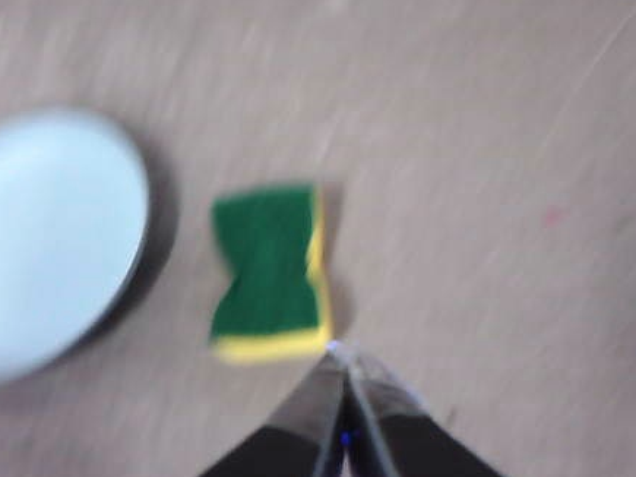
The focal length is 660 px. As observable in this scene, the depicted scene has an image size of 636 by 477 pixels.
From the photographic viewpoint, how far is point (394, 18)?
18.58 inches

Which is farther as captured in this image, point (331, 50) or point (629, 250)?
point (331, 50)

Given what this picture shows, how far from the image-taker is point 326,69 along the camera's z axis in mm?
471

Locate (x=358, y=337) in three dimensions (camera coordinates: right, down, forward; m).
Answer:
(0.024, 0.058, 0.383)

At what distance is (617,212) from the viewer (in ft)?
1.207

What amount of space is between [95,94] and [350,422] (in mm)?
470

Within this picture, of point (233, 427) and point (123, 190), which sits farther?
point (123, 190)

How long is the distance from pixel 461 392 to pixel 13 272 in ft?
1.035

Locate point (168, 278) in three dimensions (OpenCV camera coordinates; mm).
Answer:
(-98, 26, 438)

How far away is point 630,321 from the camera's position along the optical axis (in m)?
0.343

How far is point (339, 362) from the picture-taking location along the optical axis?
0.423ft

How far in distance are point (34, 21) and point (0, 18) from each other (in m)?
0.039

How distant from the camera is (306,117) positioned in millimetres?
459

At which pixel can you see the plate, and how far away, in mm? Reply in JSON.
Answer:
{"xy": [16, 240], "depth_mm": 480}

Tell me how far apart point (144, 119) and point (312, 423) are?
17.26 inches

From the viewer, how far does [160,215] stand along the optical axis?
46.2 centimetres

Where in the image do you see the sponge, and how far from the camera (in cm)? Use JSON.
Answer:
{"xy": [269, 269], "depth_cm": 37.9}

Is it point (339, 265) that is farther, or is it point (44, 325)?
point (44, 325)

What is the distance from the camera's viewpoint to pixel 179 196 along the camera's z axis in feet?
1.517
